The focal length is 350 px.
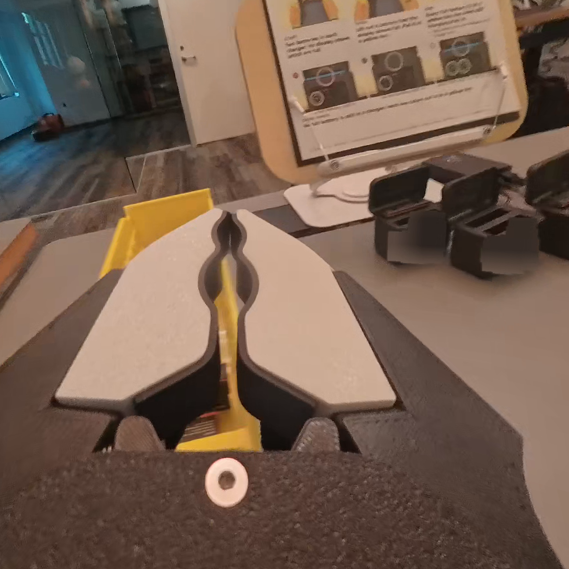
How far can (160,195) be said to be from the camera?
8.656ft

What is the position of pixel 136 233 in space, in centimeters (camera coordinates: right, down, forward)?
(-18.3, -6.4, 40.4)

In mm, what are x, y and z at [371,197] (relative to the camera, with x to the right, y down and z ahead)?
(95, -105, 417)

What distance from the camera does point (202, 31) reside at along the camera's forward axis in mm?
3168

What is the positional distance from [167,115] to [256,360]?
503.3 centimetres

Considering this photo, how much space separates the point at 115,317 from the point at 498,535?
7.4cm

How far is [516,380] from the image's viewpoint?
30.4 centimetres

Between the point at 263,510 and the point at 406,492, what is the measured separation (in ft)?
0.065

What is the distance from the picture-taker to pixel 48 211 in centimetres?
258.8

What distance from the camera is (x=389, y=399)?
0.234ft

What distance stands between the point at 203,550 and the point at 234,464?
0.011m

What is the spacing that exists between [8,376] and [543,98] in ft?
9.468

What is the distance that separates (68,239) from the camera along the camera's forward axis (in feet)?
1.851

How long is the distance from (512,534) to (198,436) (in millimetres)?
248

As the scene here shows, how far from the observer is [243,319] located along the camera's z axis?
8.2 cm

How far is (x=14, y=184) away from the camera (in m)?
3.400

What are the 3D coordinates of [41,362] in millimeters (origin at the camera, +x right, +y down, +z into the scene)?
(-48, 15, 65)

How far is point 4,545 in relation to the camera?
0.140 feet
